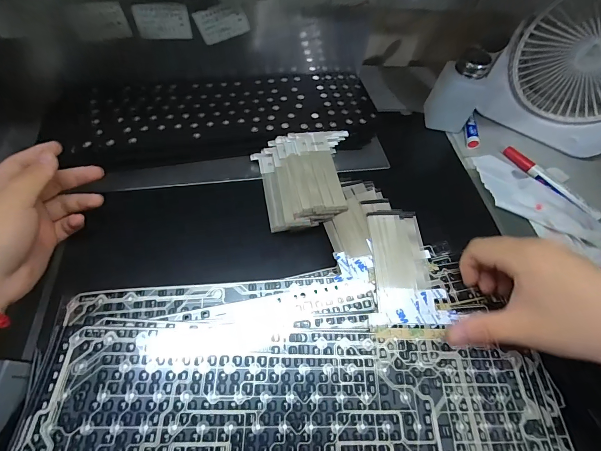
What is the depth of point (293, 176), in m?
0.354
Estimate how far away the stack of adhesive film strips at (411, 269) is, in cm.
29.9
